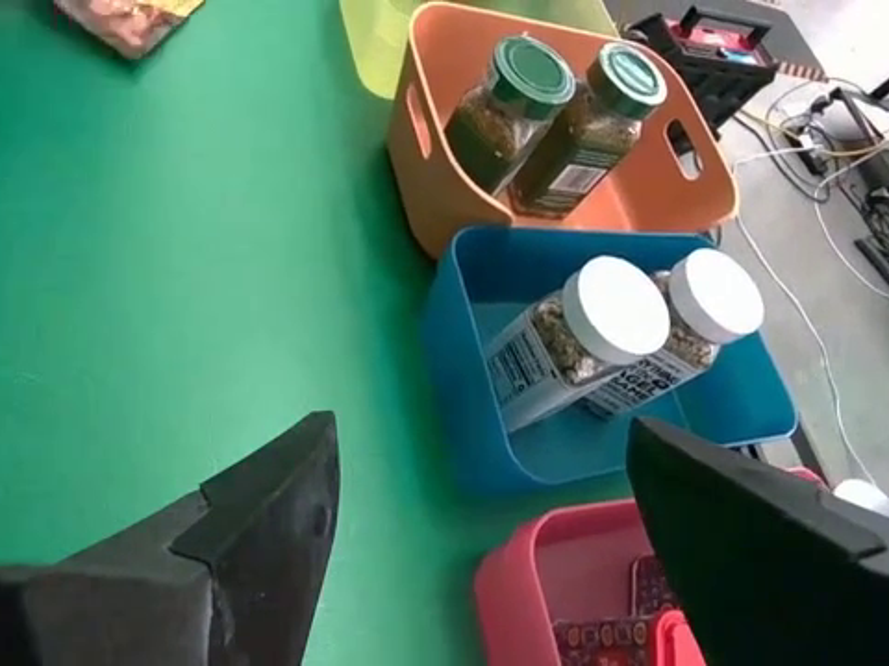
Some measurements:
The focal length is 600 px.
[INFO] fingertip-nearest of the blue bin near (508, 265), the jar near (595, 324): the jar
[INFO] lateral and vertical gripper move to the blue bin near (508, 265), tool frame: right 28 mm / down 22 mm
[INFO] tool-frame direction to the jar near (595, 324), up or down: down
